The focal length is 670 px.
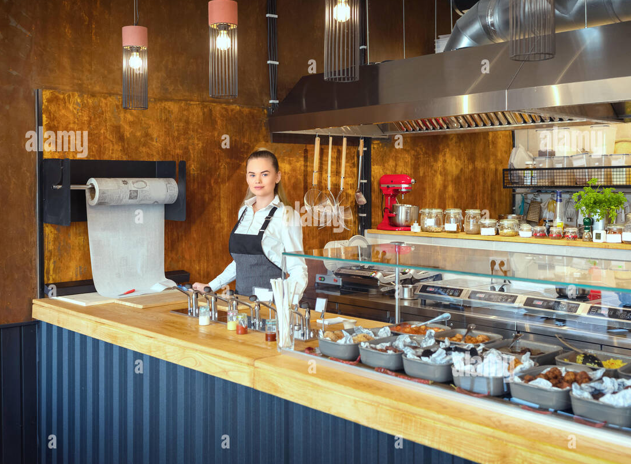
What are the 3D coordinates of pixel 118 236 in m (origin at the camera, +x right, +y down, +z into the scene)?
(-1.06, 0.02, 3.61)

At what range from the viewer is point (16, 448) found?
11.3 feet

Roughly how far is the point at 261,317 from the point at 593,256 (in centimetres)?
249

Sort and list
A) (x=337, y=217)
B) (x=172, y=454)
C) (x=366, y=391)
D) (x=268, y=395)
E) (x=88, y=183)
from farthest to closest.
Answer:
(x=337, y=217) > (x=88, y=183) > (x=172, y=454) > (x=268, y=395) > (x=366, y=391)

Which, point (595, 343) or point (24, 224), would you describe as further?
point (24, 224)

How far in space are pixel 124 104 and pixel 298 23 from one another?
1905 millimetres

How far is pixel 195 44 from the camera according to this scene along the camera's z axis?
4.13m

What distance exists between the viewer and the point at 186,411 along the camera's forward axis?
261 centimetres

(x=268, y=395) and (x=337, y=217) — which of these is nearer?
(x=268, y=395)

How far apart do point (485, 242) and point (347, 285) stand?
2444 mm

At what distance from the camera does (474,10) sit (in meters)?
4.31

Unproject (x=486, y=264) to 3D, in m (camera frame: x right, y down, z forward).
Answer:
(0.51, 0.09, 1.98)

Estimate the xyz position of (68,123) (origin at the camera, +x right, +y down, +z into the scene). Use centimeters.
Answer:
(-130, -57, 353)

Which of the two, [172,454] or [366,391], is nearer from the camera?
[366,391]

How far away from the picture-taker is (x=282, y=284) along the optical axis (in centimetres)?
231

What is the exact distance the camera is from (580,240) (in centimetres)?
436

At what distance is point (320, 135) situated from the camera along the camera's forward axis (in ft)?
15.8

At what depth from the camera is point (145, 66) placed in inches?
126

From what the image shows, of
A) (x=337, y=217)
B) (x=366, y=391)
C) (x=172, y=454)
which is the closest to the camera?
(x=366, y=391)

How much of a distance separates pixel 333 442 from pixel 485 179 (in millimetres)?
4559

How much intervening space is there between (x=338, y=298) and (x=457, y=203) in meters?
3.56

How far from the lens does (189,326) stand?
279 cm

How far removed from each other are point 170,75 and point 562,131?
3934mm
